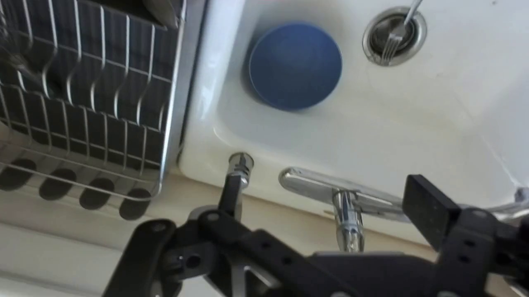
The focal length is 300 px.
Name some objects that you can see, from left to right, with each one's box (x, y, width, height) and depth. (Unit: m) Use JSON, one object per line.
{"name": "metal dish rack", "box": [0, 0, 205, 209], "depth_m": 0.436}
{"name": "metal whisk", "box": [0, 0, 60, 97], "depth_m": 0.346}
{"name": "white sink", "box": [179, 0, 350, 217], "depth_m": 0.646}
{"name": "blue bowl", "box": [249, 23, 93, 88], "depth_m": 0.560}
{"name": "chrome faucet", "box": [279, 167, 250, 85], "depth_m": 0.535}
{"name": "metal sink drain", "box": [363, 7, 64, 59], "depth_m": 0.574}
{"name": "metal fork", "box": [381, 0, 41, 65], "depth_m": 0.573}

